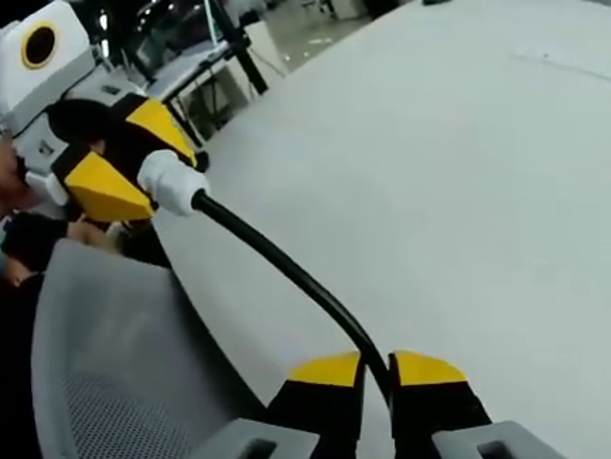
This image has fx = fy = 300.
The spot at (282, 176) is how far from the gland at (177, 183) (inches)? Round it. 11
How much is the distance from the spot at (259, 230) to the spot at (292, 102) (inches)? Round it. 12
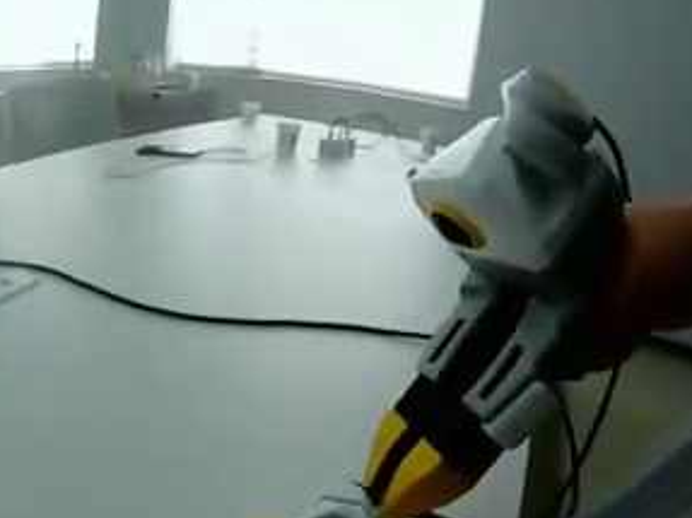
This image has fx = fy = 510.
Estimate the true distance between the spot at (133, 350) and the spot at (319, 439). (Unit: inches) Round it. 8
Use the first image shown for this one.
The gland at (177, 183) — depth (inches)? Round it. 4
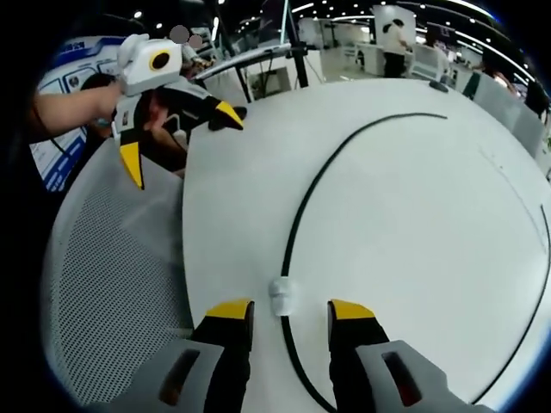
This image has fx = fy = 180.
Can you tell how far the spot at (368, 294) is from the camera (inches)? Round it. 5
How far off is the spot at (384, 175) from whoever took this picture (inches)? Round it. 8
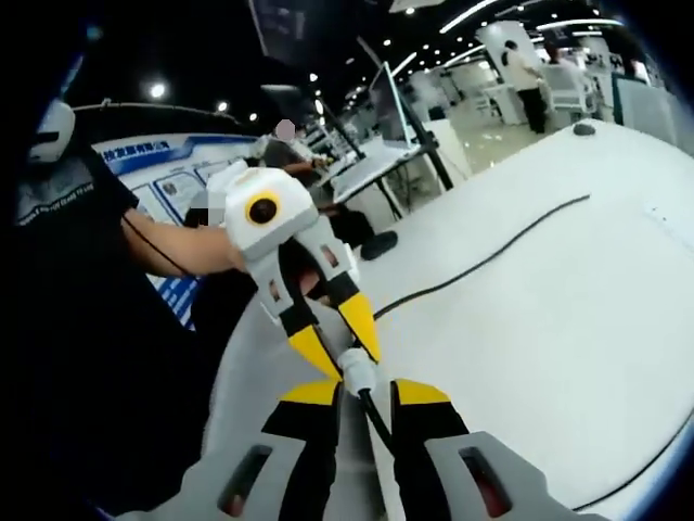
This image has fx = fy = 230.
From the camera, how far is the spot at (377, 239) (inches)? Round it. 21
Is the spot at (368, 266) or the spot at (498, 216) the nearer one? spot at (498, 216)
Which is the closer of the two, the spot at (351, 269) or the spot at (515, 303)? spot at (351, 269)
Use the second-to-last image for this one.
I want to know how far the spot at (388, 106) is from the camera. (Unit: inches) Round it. 13
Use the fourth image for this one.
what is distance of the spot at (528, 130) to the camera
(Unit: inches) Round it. 87
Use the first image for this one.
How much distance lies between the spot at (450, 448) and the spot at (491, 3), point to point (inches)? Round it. 38
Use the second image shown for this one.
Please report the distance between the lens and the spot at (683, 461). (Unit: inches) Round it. 9
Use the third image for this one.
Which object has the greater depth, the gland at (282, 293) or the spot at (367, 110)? spot at (367, 110)
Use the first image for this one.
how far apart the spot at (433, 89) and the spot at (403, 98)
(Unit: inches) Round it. 2
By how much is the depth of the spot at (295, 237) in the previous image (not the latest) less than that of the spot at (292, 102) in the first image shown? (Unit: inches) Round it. 14
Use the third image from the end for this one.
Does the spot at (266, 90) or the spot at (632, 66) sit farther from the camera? spot at (266, 90)
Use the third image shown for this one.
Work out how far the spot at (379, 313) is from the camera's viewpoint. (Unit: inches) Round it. 5
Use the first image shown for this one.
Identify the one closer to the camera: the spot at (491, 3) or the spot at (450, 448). spot at (450, 448)
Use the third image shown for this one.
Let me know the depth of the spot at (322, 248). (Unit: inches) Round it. 7
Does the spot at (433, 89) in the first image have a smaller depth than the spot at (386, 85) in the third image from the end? Yep
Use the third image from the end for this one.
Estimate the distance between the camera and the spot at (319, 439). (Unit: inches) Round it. 15
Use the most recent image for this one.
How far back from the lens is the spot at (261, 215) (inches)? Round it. 6
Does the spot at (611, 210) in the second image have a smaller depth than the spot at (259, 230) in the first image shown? Yep
